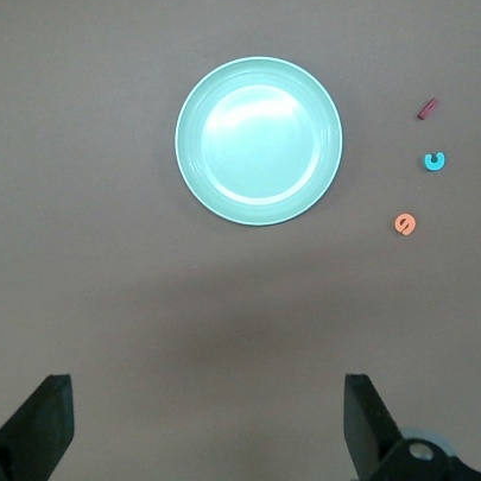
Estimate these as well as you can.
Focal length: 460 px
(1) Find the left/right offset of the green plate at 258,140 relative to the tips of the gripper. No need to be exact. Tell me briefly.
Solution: From here, 0.03 m right.
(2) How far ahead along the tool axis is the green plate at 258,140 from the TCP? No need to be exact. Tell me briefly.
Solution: Approx. 0.41 m.
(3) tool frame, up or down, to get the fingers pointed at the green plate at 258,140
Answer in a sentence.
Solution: Move up.
